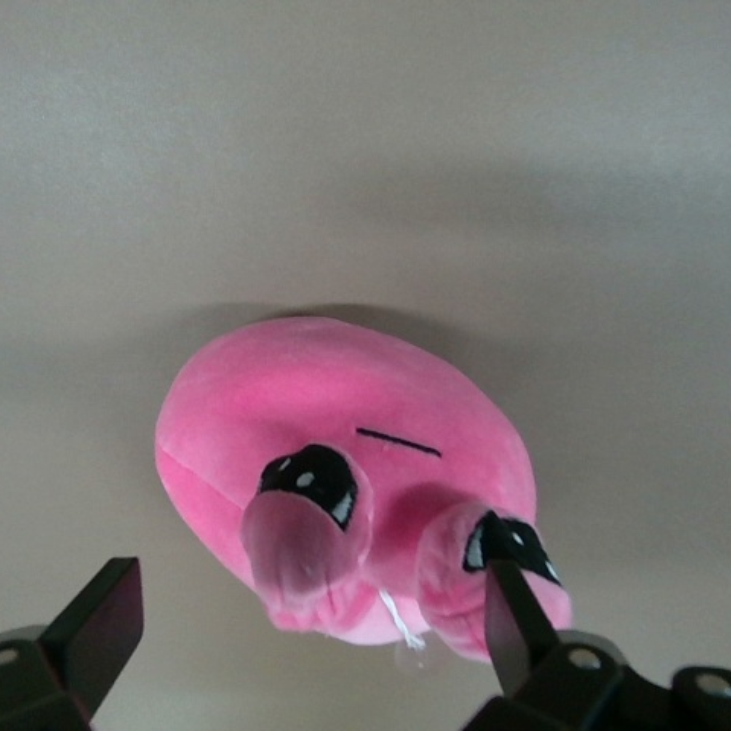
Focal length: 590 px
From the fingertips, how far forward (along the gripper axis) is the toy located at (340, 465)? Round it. The toy located at (340, 465): 3 cm.
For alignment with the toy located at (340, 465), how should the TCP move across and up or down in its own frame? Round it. Move the gripper 1 cm right and 3 cm up.
